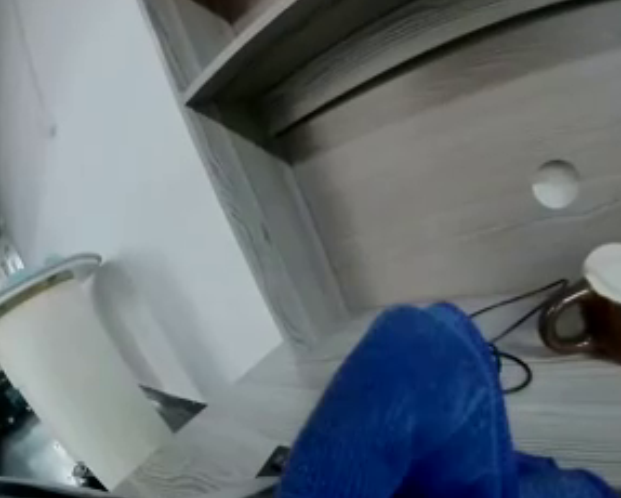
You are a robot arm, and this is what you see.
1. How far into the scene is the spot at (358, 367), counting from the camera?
Around 8.7 cm.
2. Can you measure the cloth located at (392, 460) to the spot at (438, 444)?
Around 2.1 cm.
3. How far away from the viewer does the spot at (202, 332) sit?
Around 92.9 cm.
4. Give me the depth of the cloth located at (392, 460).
Around 6.6 cm.
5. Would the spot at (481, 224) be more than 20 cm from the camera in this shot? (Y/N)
Y.
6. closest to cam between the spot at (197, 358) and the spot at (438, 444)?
The spot at (438, 444).
